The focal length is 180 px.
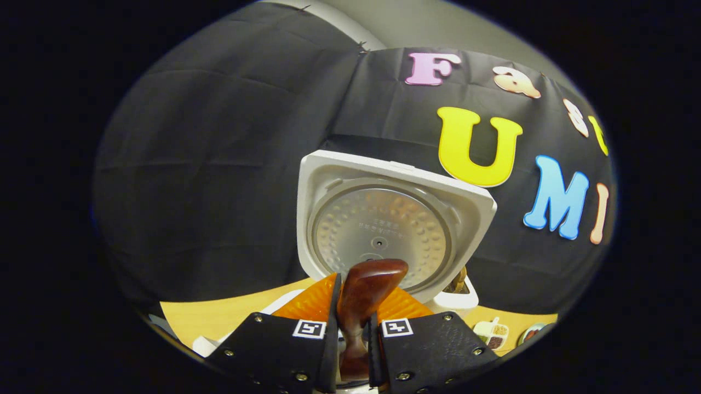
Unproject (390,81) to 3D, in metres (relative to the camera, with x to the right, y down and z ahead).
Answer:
(0.181, -0.654, 0.649)

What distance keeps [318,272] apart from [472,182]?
555 mm

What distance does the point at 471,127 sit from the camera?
1.547ft

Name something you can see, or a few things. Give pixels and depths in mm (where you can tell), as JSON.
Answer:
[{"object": "divided dish", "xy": [493, 334]}, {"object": "dark wooden spoon", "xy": [372, 279], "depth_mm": 72}, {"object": "white holder", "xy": [455, 303], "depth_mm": 222}]

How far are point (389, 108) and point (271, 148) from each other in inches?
21.23

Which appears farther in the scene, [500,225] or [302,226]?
[500,225]

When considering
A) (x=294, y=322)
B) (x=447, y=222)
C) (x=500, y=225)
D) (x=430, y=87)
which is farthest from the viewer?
(x=430, y=87)

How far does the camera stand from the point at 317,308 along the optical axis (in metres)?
0.087

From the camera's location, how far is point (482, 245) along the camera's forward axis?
46.6 cm

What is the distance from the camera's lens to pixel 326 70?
2.373 feet

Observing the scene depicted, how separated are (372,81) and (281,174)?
0.694 m

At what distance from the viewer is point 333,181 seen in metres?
0.190

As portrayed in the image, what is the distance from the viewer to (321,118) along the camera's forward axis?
787mm

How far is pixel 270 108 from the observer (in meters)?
0.578

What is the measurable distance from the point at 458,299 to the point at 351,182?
293 millimetres

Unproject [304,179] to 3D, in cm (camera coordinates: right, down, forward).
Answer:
(-5.4, -2.8, 19.1)

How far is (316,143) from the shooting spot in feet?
2.629

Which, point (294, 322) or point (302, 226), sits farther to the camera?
point (302, 226)
